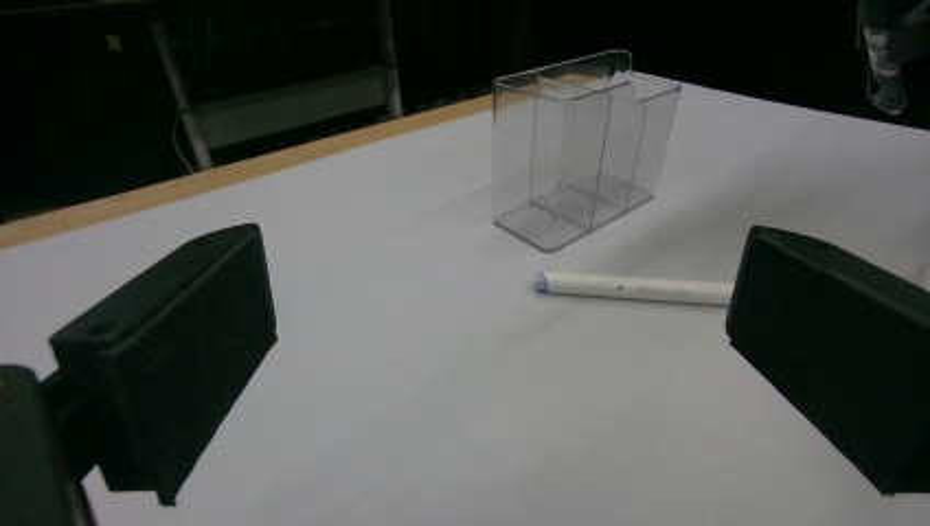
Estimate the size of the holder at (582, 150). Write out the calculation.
True size ~ 13.0 cm
Edges: (586, 55), (586, 233)
Size in pixels = 233 - 55 = 178 px
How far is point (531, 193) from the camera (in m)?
0.310
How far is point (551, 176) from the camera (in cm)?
29.2
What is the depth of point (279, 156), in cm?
52.3
